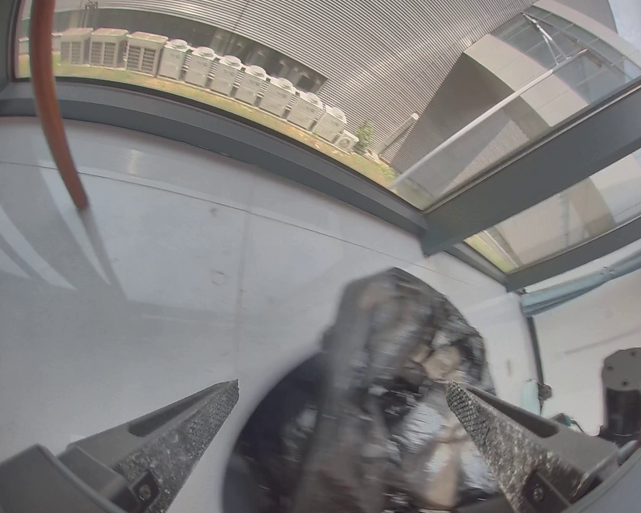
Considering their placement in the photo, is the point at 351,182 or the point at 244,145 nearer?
the point at 244,145

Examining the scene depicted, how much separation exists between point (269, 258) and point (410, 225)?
0.56 meters

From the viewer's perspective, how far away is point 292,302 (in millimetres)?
422

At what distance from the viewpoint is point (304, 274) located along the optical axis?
0.47 meters

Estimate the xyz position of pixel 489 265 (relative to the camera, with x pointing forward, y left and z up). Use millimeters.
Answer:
(1269, -1159, -43)

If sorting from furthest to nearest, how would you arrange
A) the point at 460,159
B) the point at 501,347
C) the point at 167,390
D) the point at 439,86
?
the point at 501,347
the point at 460,159
the point at 439,86
the point at 167,390

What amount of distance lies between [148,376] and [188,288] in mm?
147

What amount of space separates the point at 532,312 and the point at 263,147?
2961 mm

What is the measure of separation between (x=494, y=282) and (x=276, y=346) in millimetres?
1736

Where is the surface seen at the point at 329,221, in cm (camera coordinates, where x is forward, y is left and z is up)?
(57.9, -2.3, 9.2)

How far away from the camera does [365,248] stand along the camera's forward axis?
24.39 inches

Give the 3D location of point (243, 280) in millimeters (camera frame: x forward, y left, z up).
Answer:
(385, 139, -42)

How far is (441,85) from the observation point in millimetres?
415

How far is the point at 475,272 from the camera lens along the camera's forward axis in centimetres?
114.1

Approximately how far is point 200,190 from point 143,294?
22.7 centimetres

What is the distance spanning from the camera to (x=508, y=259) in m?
1.33

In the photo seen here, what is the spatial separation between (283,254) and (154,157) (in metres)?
0.34

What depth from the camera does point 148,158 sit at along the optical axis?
36.7 cm

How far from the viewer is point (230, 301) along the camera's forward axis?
14.05 inches

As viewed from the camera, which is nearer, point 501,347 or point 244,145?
point 244,145

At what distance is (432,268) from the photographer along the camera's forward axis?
0.81 meters

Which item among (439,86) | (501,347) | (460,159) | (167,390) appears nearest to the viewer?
(167,390)

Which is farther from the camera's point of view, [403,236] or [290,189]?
[403,236]
